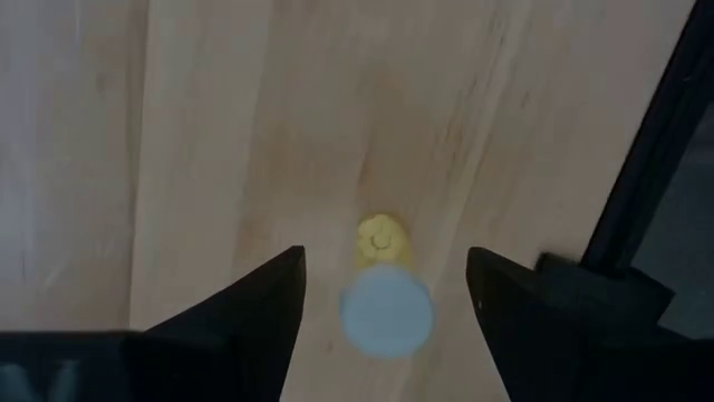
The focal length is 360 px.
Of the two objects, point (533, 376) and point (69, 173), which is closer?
point (533, 376)

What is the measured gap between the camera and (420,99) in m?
0.14

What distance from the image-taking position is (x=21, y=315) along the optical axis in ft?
0.58

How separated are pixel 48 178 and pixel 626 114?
9.58 inches

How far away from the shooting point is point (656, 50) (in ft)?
0.44

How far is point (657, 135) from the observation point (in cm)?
14.3

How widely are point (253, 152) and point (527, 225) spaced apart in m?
0.12

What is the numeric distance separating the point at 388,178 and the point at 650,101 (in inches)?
4.23

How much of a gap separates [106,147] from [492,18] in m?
0.16

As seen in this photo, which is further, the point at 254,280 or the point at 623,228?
the point at 623,228

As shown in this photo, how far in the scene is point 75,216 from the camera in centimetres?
16.1

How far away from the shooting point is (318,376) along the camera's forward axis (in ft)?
0.59

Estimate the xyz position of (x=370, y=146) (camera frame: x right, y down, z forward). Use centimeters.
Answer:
(0.5, -2.4, 14.8)

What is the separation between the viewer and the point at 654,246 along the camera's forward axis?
0.518ft

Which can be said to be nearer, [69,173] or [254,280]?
[254,280]

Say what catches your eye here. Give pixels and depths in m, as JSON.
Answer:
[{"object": "pale round cap", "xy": [384, 307], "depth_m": 0.098}]

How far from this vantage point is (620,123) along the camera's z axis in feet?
0.47

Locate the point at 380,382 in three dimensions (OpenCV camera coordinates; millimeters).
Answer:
(11, 88, 179)
